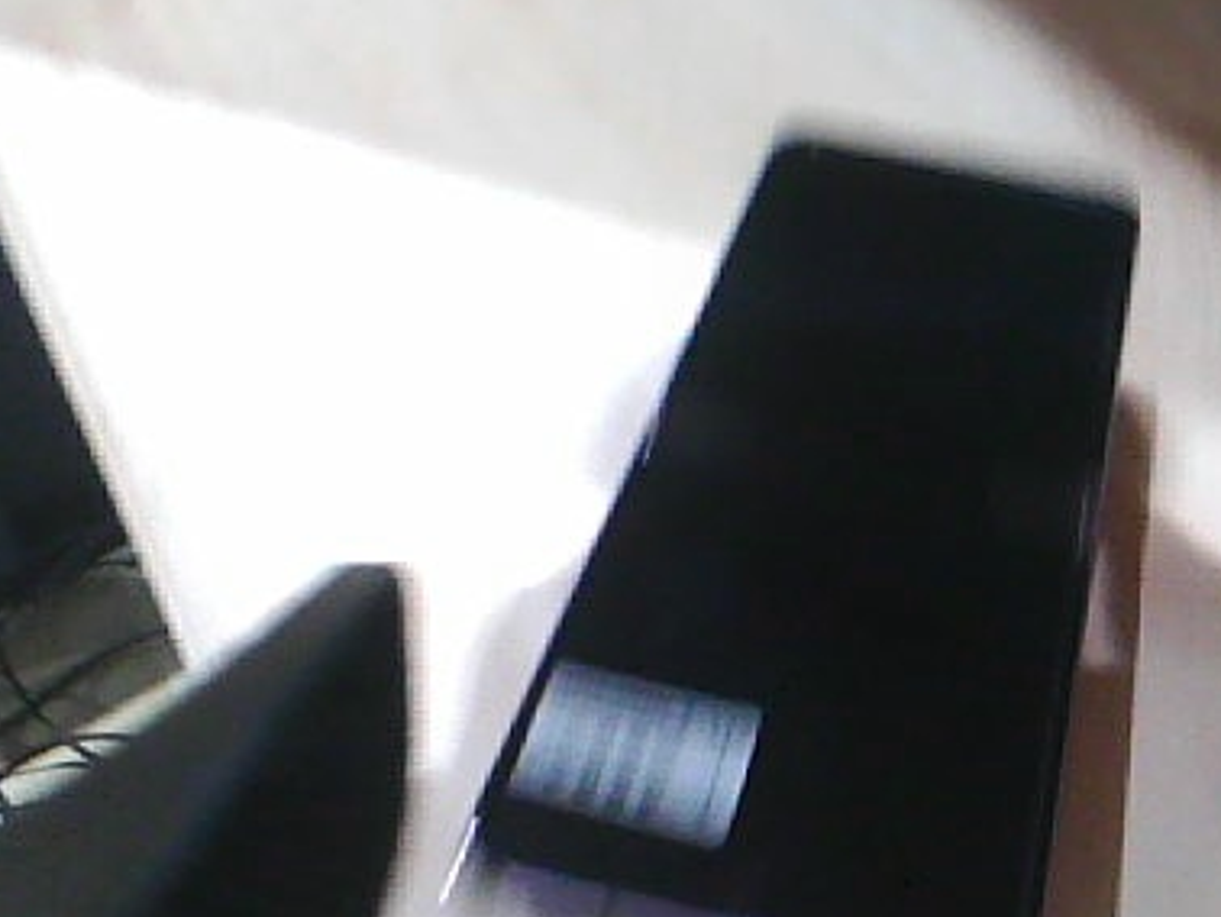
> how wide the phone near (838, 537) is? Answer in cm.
Looks like 7.6 centimeters.
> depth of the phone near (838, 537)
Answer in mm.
Looks like 254 millimeters.
